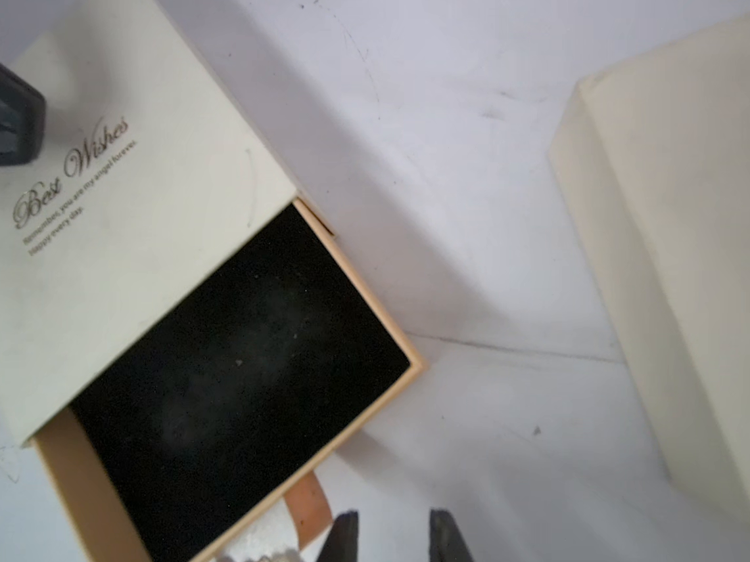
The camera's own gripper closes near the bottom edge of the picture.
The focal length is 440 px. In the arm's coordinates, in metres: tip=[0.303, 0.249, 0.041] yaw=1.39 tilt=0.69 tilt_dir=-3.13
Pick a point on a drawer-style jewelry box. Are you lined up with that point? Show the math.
Drawer-style jewelry box: at (115, 234)
Going straight down, the gripper lands at: (410, 511)
Offset right in the picture ≈ -0.072 m
Offset up in the picture ≈ 0.066 m
Picture right, in the arm's axes = (cos(yaw), sin(yaw)) = (cos(1.39), sin(1.39)) = (0.180, 0.984)
Picture up, in the arm's axes = (-sin(yaw), cos(yaw)) = (-0.984, 0.180)
Move = offset right × picture right + offset up × picture up = -0.072 × (0.180, 0.984) + 0.066 × (-0.984, 0.180) = (-0.078, -0.059) m
New position = tip + move = (0.303, 0.249) + (-0.078, -0.059) = (0.225, 0.190) m
Distance to move = √((-0.078)² + (-0.059)²) = 0.098 m
Lined up (within 0.02 m)? 0.098 ≥ 0.02, so no
